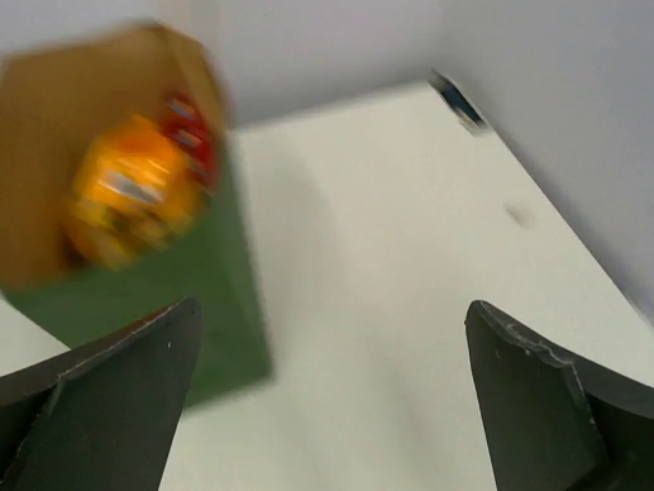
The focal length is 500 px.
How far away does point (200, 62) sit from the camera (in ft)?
1.14

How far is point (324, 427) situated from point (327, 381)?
0.04m

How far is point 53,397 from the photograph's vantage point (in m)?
0.08

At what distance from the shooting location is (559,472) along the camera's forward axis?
82 mm

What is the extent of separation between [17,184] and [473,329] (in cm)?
32.4

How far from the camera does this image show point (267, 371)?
18.63 inches

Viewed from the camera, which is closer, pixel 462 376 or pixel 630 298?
pixel 462 376

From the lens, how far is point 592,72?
1.693 ft

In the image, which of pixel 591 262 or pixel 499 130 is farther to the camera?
pixel 499 130

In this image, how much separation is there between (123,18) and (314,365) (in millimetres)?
436

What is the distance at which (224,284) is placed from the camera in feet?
1.06

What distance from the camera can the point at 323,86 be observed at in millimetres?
740

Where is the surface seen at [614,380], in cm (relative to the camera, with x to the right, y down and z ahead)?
(5.1, 2.4, 8.4)

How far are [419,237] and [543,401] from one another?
517mm

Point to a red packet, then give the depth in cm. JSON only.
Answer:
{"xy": [190, 136], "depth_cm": 39.9}

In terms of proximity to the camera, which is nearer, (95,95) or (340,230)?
(95,95)

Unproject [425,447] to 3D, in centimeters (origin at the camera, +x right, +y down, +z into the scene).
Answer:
(9.4, 19.2, 46.2)

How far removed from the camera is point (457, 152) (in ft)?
2.23

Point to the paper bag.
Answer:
(138, 313)

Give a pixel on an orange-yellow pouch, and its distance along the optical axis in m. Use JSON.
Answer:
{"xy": [134, 192], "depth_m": 0.355}
